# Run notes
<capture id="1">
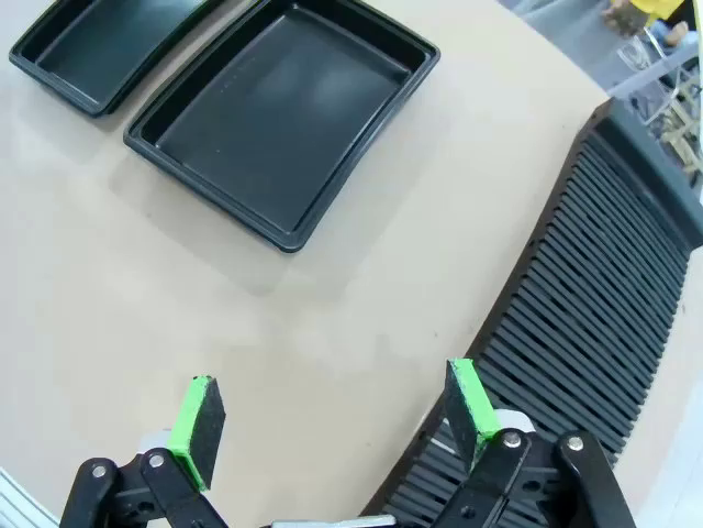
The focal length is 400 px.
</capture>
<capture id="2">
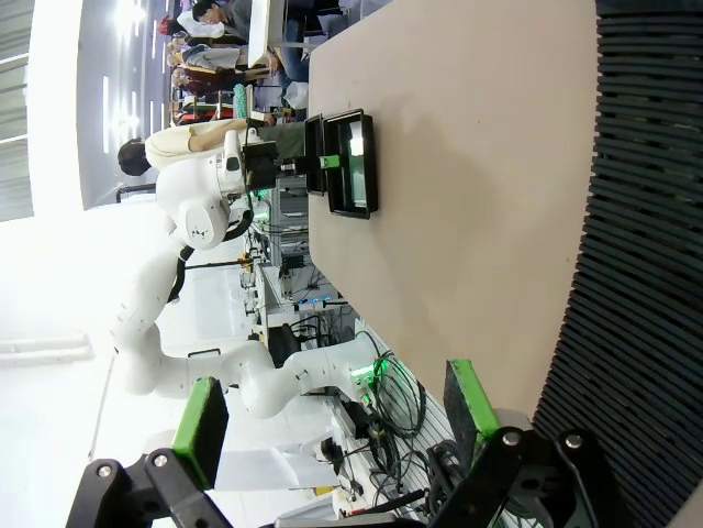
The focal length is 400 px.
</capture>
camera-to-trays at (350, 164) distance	75.0 cm
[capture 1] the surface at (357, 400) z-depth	24.8 cm
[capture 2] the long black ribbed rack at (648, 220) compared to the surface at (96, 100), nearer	the long black ribbed rack at (648, 220)
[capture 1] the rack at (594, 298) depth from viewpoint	26.9 cm
